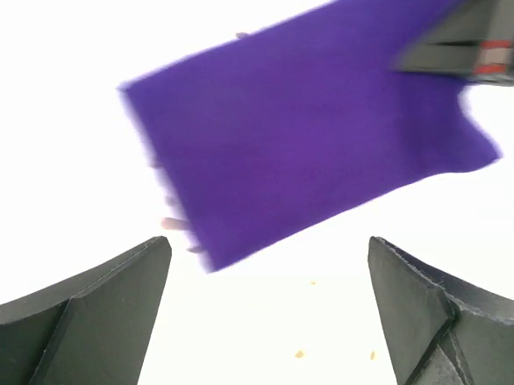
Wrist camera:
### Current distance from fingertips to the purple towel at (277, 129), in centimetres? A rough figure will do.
Approximately 15 cm.

